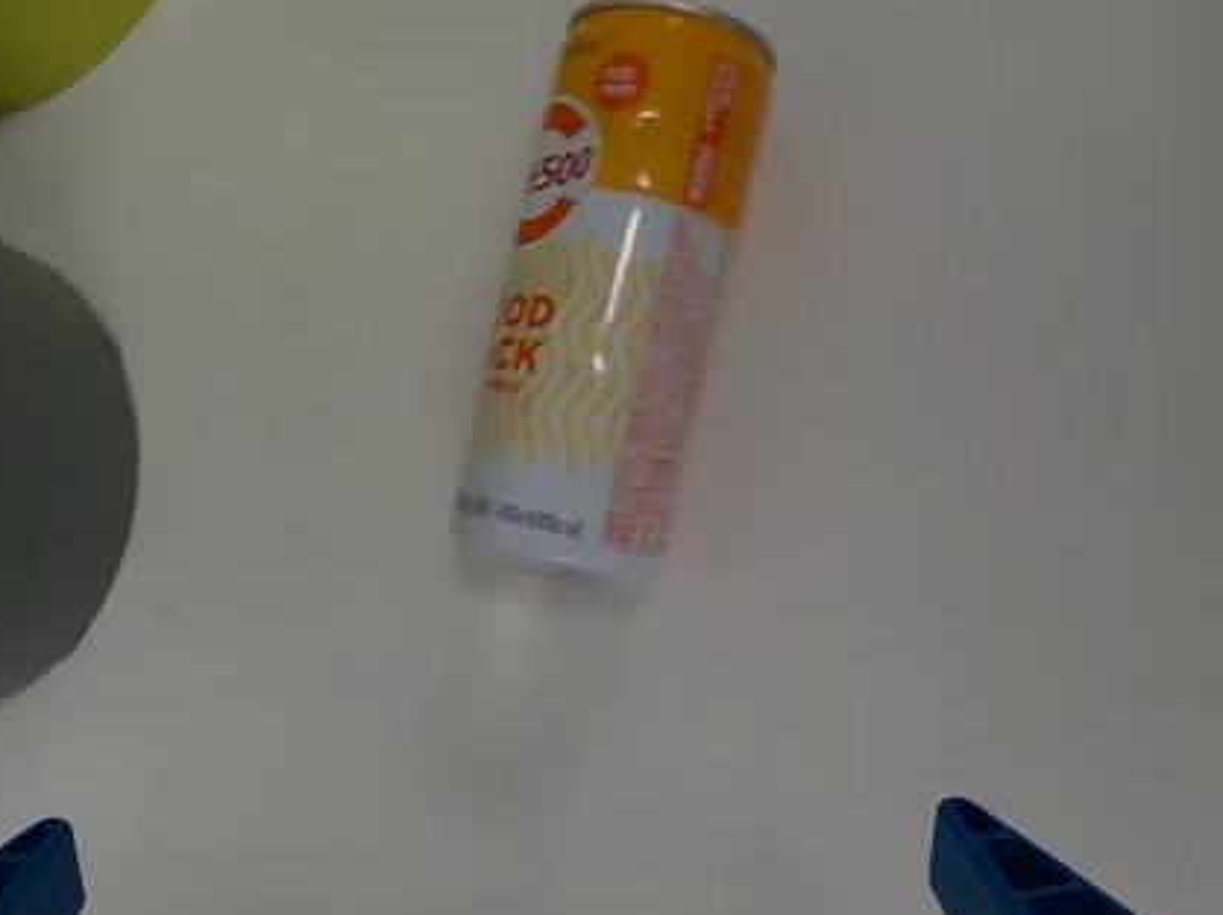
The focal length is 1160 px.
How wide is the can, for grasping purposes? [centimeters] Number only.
5.0
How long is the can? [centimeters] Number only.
13.1
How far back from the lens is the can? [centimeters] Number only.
25.8
